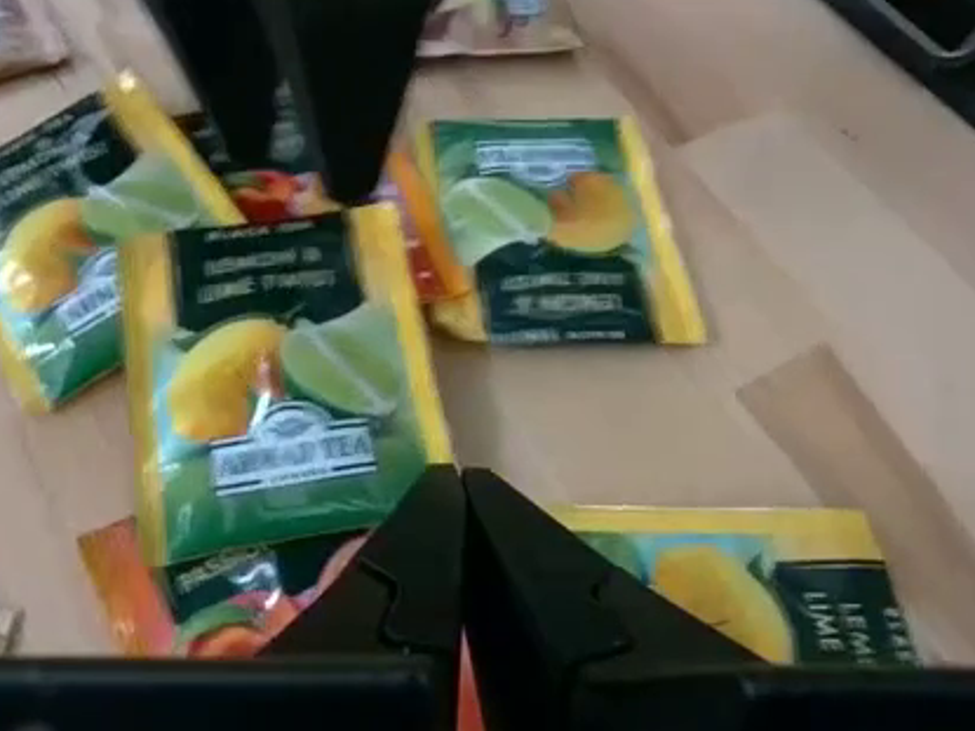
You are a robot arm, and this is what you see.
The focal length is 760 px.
Which way would a fan aimed from the lemon sachet near (102,179) at the yellow-green tea sachet near (280,370) push the air, left or right as seen by the camera?
Right.
A hand reaching in from which edge of the photo is more likely to knock the lemon sachet near (102,179), right or left?
Left.
